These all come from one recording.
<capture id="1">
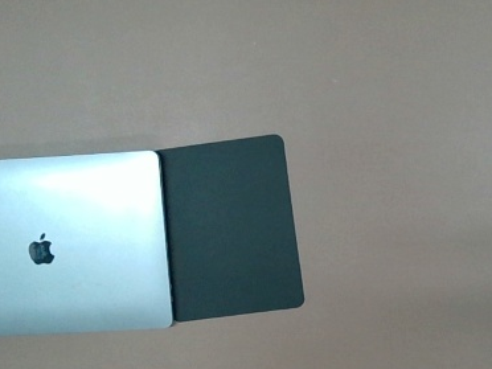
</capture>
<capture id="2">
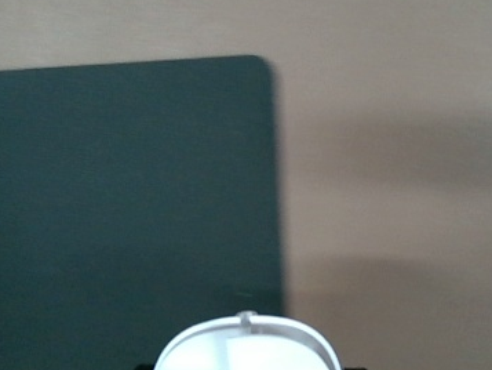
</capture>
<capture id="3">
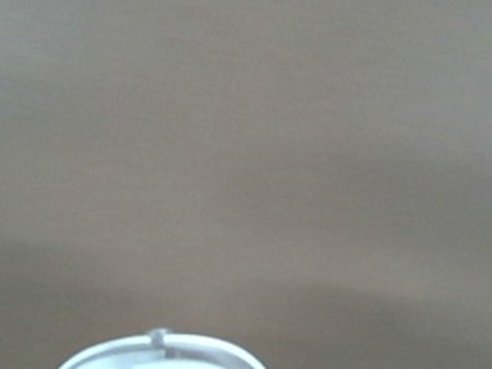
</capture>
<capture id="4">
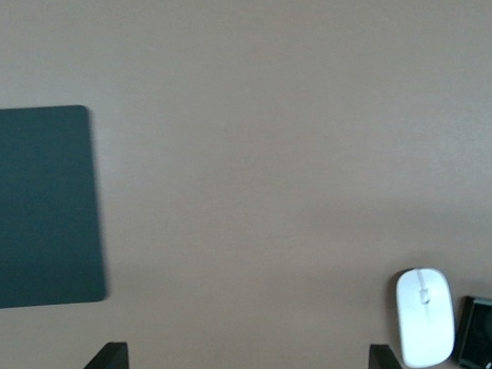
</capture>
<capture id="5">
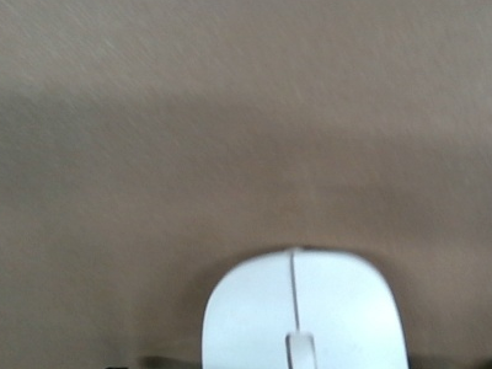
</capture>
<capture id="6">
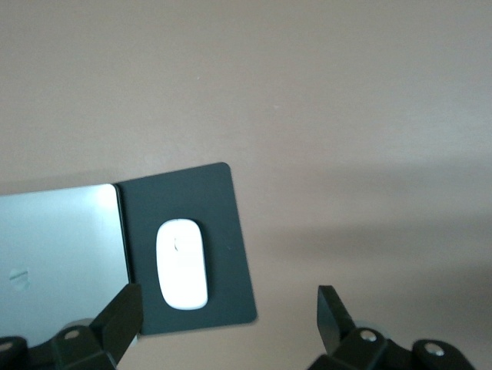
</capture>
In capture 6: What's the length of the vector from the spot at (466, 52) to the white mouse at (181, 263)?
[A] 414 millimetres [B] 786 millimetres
[A]

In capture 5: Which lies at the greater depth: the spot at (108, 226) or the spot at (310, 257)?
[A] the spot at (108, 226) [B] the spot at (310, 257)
[A]

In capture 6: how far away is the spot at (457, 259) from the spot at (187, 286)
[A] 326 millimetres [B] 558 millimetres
[A]

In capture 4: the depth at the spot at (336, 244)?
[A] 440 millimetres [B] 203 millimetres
[A]

